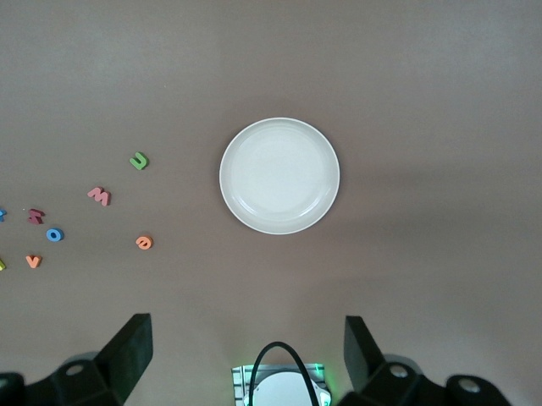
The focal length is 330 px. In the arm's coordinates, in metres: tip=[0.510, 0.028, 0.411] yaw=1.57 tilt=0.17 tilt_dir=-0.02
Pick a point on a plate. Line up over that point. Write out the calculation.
Plate: at (279, 167)
Where the gripper would land: (265, 171)
Gap right in the picture ≈ 0.026 m
Gap up in the picture ≈ 0.008 m
Picture right, in the arm's axes = (cos(yaw), sin(yaw)) = (cos(1.57), sin(1.57)) = (0.001, 1.000)
Picture up, in the arm's axes = (-sin(yaw), cos(yaw)) = (-1.000, 0.001)
Move = gap right * picture right + gap up * picture up = 0.026 * (0.001, 1.000) + 0.008 * (-1.000, 0.001) = (-0.008, 0.026) m
Goal = tip + move = (0.510, 0.028) + (-0.008, 0.026) = (0.502, 0.054) m
Distance to move = sqrt((-0.008)^2 + 0.026^2) = 0.027 m
Lined up already (within 0.02 m)? 0.027 >= 0.02, so no
